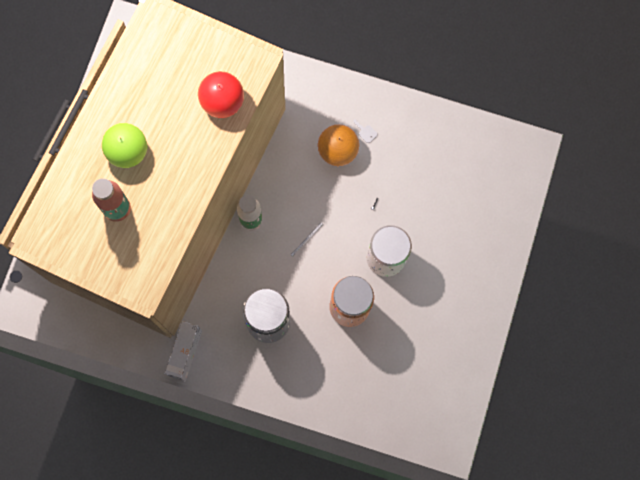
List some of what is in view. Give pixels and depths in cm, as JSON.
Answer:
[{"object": "jar", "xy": [351, 301], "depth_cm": 171.6}, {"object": "bottle", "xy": [110, 200], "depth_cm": 150.5}]

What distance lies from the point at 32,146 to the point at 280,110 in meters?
1.162

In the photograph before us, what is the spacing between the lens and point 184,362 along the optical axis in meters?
1.756

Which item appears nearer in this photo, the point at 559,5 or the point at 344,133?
the point at 344,133

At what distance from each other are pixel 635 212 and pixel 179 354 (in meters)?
1.544

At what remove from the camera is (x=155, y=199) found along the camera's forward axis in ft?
5.280

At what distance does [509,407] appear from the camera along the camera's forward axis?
8.751ft

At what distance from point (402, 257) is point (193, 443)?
3.637 ft

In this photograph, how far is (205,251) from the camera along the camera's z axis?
5.800ft

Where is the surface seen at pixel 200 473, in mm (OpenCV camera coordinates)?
(-310, 606, 2615)

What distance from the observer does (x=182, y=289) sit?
171.4 cm

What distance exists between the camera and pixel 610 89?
2863 millimetres

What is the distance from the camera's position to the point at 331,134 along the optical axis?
6.072 ft

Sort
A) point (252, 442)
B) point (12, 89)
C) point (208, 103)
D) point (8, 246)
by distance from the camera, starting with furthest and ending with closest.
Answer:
point (12, 89)
point (252, 442)
point (8, 246)
point (208, 103)

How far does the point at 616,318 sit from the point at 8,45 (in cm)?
185.3

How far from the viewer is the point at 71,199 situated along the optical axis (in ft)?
5.270

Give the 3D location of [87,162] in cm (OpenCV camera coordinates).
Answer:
(-37.4, -12.5, 162.0)

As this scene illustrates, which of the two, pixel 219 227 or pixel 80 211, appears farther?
pixel 219 227
